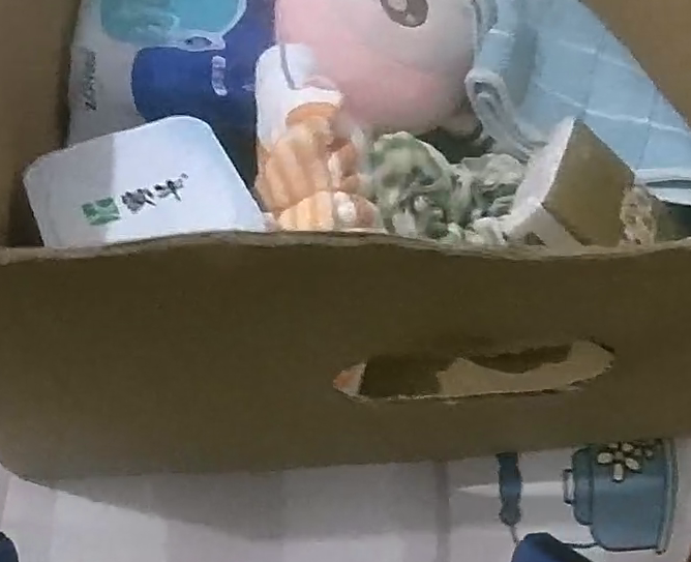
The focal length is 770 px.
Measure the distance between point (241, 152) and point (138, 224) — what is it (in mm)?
69

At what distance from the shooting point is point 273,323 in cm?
17.2

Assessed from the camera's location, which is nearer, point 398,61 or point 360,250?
point 360,250

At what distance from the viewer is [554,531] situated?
241 mm

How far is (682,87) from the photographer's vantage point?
320mm

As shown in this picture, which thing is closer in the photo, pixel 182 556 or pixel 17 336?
pixel 17 336

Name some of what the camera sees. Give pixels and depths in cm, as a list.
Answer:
- pink plush [381, 30]: 28.0 cm

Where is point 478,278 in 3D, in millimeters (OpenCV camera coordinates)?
(29, -1, 164)

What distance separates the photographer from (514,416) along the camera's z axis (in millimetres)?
227

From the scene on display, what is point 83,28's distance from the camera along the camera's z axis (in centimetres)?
30.0

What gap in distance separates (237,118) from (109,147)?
6.3 cm

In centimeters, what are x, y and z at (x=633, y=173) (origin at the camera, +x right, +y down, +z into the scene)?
(10.9, -4.2, 27.6)

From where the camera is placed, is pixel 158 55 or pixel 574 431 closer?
pixel 574 431

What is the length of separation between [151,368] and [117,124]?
0.133 metres

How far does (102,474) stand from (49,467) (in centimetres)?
1.8

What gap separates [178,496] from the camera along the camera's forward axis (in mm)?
237

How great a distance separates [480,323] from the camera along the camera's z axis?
0.588 ft

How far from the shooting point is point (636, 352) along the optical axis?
200 mm
